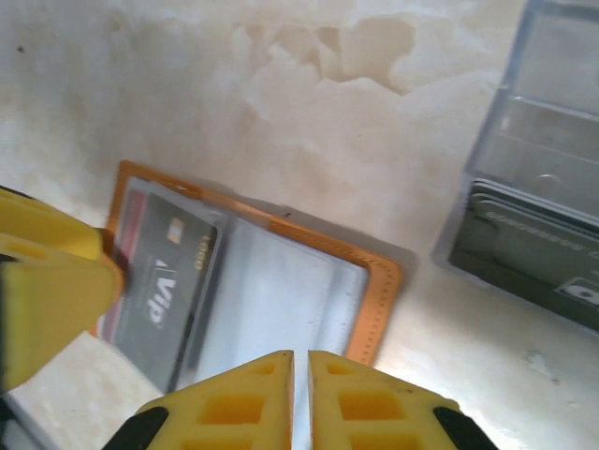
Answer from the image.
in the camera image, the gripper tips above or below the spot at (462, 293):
Below.
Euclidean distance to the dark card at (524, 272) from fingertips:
6.5 cm.
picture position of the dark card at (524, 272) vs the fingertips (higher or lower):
Higher.
